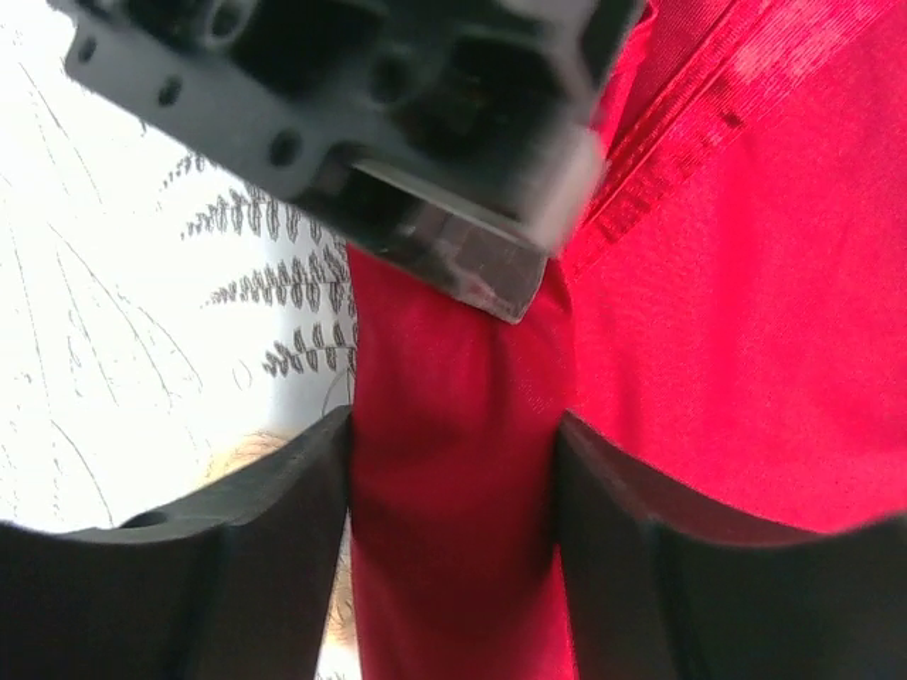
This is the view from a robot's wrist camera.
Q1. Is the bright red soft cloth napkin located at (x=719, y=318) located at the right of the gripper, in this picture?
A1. yes

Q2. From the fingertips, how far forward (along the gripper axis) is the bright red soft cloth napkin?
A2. 0.029 m

